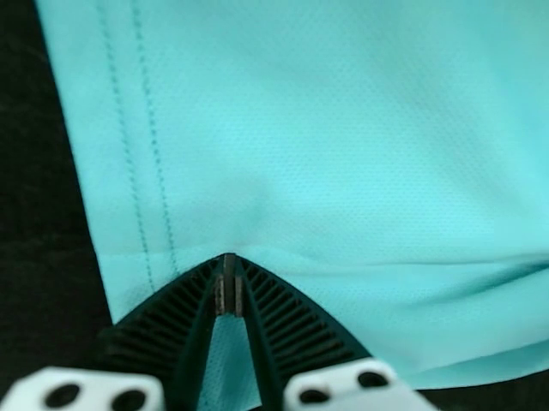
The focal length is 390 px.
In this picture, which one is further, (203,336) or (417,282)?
(417,282)

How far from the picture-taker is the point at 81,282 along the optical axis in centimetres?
12.6

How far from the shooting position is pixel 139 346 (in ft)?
0.274

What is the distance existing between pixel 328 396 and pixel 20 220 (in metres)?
0.101

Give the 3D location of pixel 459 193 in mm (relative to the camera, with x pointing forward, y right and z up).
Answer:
(129, 64, 2)

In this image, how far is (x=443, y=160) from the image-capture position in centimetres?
12.5

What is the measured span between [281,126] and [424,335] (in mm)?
91

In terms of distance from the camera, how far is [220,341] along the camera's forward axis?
12.7 centimetres

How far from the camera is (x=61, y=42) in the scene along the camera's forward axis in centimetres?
10.3

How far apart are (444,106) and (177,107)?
3.15 inches

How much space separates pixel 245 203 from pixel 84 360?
58 mm

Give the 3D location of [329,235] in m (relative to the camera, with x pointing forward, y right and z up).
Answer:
(0.125, 0.021, -0.011)

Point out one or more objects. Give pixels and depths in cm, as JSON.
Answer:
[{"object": "shirt", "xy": [343, 154], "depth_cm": 11.8}]

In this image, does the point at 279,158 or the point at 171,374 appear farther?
the point at 279,158

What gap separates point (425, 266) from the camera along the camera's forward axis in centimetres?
13.7

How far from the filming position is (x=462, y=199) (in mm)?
129

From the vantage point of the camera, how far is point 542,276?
0.474 feet
